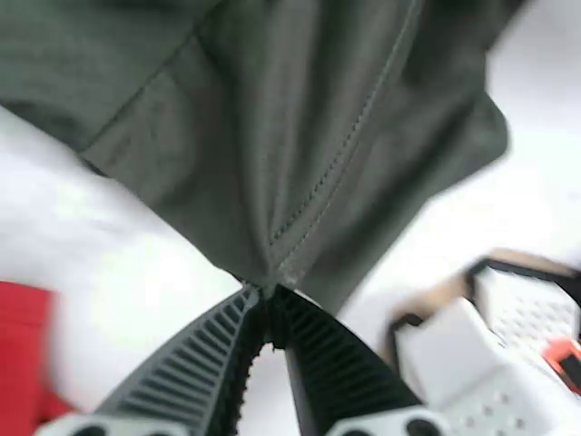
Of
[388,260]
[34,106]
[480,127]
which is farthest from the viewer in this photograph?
[388,260]

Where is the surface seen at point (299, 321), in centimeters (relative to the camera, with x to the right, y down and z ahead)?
(0.2, 2.8, 11.0)

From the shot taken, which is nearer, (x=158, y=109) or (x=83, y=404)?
(x=158, y=109)

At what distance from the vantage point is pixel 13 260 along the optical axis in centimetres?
20.1

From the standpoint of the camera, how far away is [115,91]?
164mm

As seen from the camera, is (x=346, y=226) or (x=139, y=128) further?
(x=346, y=226)

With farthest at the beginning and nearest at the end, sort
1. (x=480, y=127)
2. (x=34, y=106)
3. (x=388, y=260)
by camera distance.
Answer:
1. (x=388, y=260)
2. (x=480, y=127)
3. (x=34, y=106)

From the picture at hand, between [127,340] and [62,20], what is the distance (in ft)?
0.53

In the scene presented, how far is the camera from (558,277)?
23.3 cm

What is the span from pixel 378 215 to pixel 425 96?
5.7 centimetres

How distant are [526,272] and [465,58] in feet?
0.40

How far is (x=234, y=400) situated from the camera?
0.303 feet

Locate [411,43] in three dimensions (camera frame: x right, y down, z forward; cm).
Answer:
(5.0, -7.2, 17.0)

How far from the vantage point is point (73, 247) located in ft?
0.66

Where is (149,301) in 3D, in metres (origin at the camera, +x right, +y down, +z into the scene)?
(-0.075, 0.044, 0.218)

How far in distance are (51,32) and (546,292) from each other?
0.26 m

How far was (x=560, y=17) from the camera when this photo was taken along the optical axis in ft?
0.56

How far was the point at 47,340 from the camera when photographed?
22.4 cm

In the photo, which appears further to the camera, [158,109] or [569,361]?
[569,361]

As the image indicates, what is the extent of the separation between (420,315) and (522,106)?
12.4 cm

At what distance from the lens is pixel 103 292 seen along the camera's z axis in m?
0.21

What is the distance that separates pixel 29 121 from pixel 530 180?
229 millimetres

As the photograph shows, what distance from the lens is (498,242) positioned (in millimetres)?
219
